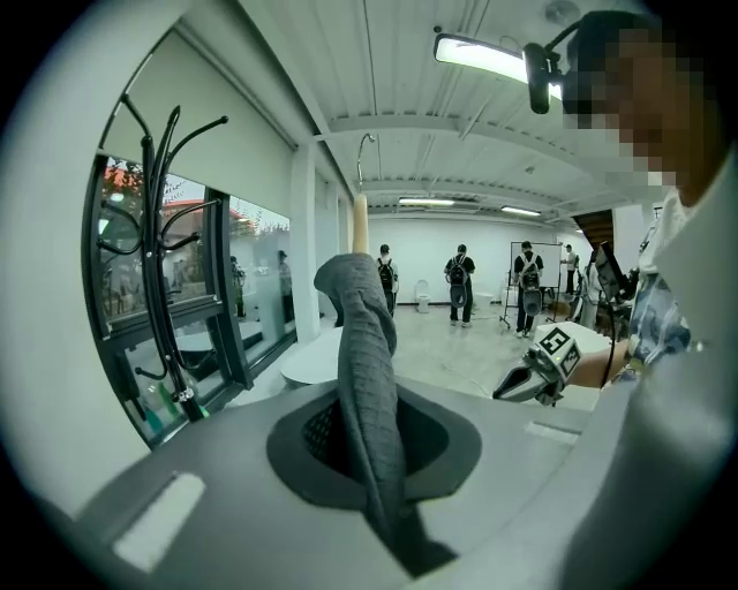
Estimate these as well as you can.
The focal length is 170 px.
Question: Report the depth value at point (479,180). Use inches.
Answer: 105.1 in

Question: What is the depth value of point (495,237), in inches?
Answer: 162.1 in

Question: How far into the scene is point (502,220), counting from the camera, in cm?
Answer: 388.5 cm

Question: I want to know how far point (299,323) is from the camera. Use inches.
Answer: 67.0 in

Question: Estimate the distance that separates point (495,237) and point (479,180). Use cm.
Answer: 213.1 cm

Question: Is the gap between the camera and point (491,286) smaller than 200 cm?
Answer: no

